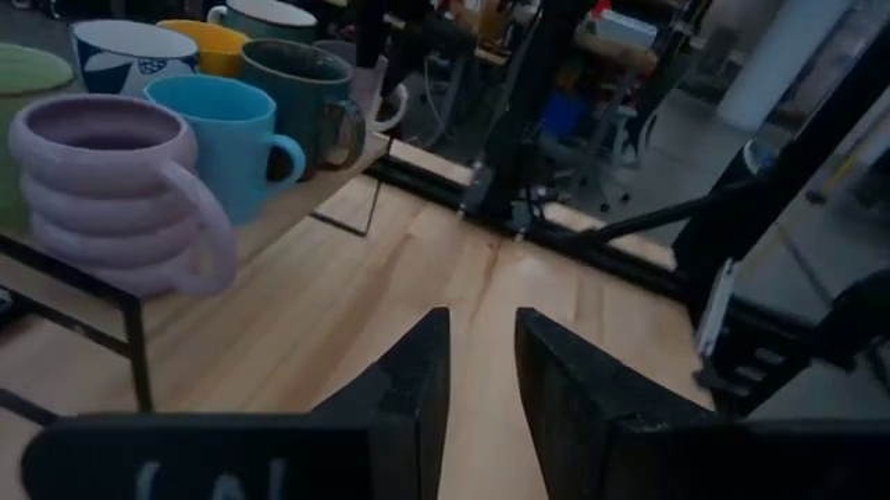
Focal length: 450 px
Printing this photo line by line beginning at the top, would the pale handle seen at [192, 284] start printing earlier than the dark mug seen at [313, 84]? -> no
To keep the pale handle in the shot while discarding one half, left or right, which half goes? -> right
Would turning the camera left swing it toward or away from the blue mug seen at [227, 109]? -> toward
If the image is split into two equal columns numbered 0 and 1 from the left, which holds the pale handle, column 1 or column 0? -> column 0
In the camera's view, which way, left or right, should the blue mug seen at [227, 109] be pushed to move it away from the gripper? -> left
